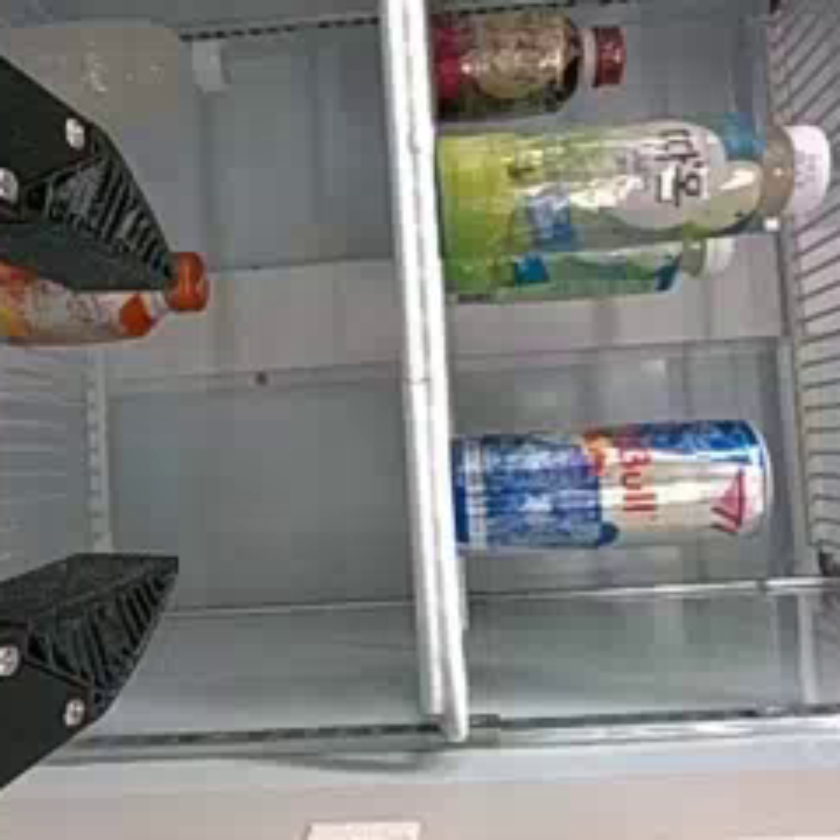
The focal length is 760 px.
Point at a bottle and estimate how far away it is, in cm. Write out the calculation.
Location: (670, 180)
Edges: (631, 126), (641, 241)
Size in pixels = √((641 − 631)² + (241 − 126)²) = 115 px
Actual size ≈ 5.0 cm
Depth = focal length × actual size ÷ size in pixels = 760 × 5.0 ÷ 115 = 33.0 cm
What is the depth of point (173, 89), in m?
0.480
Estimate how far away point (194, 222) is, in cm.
64.6
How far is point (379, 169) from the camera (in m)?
0.635
